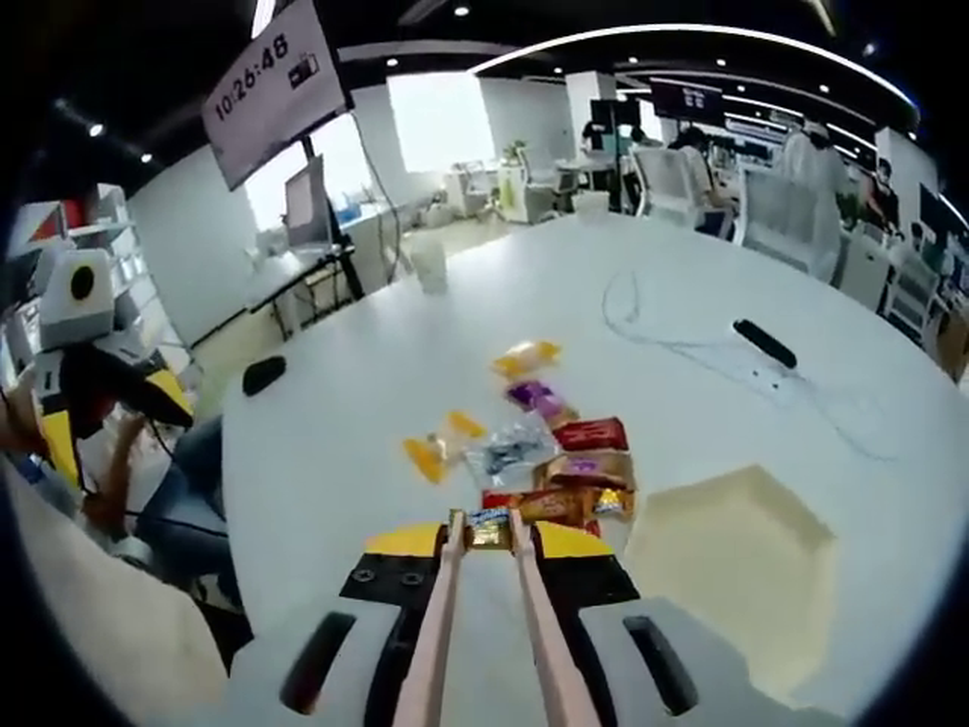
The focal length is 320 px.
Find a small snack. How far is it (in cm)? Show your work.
Location: (526, 356)
Endpoints: (498, 371), (554, 344)
Apparent span = sqrt((554 - 498)^2 + (371 - 344)^2) = 62 px
Physical span: about 7.4 cm
Depth = focal length * physical span / apparent span = 320 * 7.4 / 62 = 38.2 cm
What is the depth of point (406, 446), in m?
0.306
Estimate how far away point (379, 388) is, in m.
0.403
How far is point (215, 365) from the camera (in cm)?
231.8
